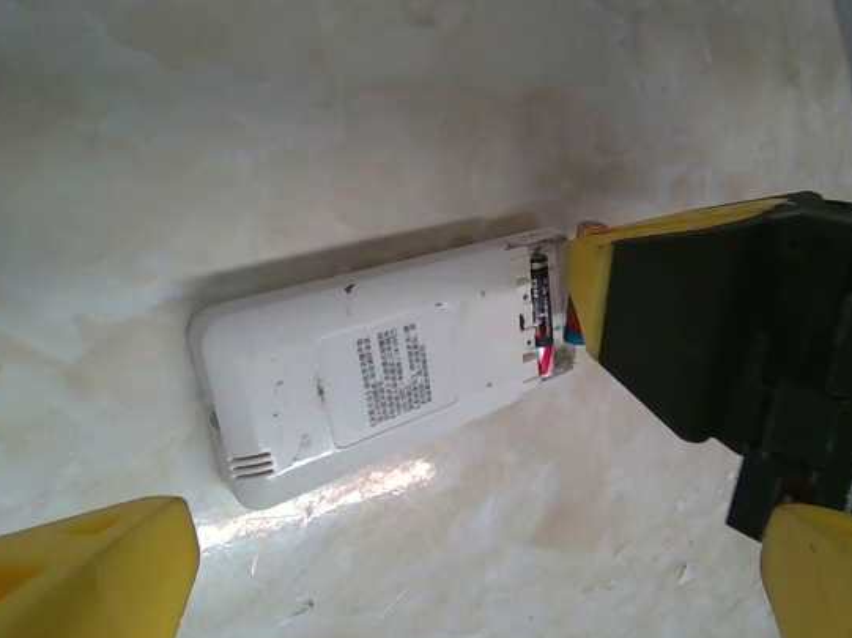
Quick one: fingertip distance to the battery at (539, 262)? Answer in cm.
12.3 cm.
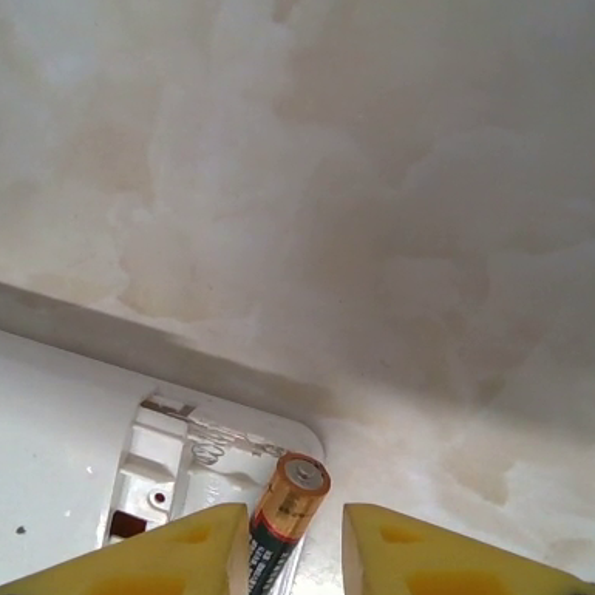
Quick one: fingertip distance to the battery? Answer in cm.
1.2 cm.
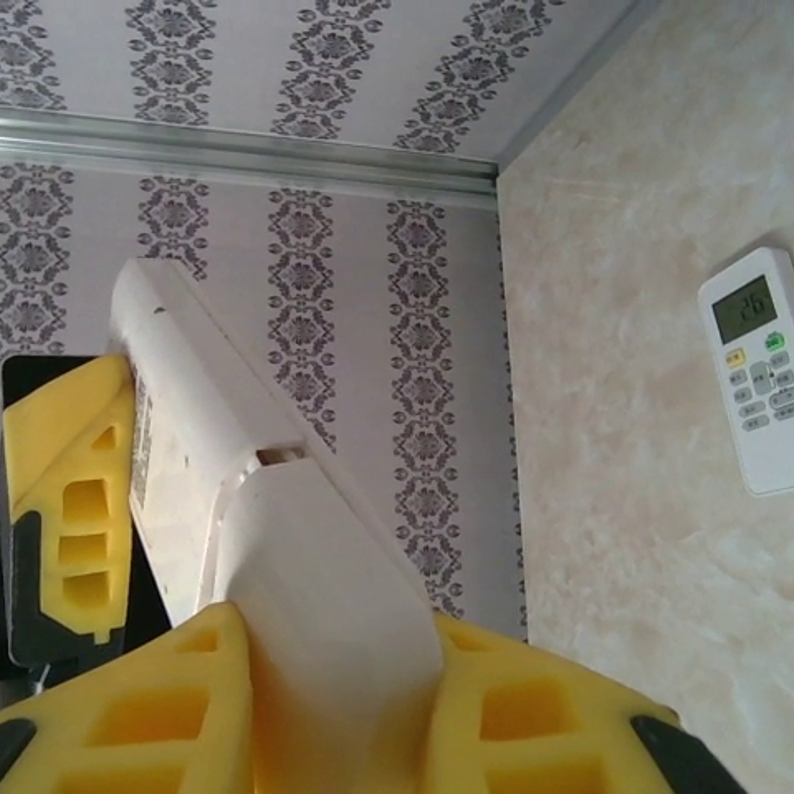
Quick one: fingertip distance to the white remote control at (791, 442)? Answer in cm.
34.4 cm.
